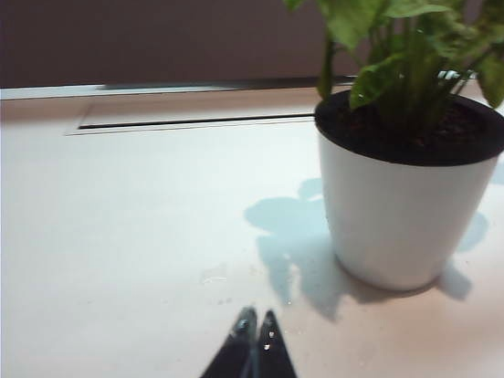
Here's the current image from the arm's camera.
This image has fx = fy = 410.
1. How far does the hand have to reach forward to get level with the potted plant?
Around 0.157 metres forward.
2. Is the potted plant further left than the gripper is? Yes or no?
No.
